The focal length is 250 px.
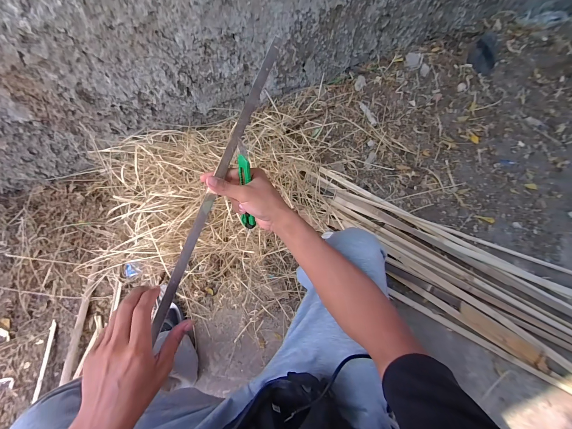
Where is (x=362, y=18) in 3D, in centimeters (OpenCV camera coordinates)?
(28.9, -74.3, 96.4)

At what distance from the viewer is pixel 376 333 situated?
352 mm

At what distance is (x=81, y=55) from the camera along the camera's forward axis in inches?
27.11

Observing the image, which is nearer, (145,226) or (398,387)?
(398,387)

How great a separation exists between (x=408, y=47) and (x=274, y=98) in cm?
67.4

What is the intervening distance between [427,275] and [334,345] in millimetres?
570

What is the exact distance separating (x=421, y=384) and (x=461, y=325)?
0.662 meters

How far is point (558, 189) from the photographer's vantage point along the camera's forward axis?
3.381 ft

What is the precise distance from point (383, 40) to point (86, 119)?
119.0 centimetres

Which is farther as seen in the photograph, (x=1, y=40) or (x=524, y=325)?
(x=524, y=325)

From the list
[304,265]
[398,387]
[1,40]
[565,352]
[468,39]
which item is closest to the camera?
[398,387]

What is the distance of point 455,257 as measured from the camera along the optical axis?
34.75 inches

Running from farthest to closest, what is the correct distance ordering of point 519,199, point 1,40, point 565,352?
point 519,199 > point 565,352 > point 1,40

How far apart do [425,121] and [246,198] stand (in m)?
1.072

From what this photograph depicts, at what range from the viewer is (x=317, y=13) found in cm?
85.0

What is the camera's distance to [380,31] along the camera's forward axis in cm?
106.1

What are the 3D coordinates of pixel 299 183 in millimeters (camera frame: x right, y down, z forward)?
(52, -115, 951)

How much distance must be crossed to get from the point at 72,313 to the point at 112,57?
832 millimetres

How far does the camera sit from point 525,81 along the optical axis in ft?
4.026

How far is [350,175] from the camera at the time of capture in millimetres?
1029

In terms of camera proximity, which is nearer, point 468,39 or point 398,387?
point 398,387

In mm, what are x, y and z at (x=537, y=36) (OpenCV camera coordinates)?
(1234, -870, 1245)

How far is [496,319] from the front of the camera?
2.626 feet
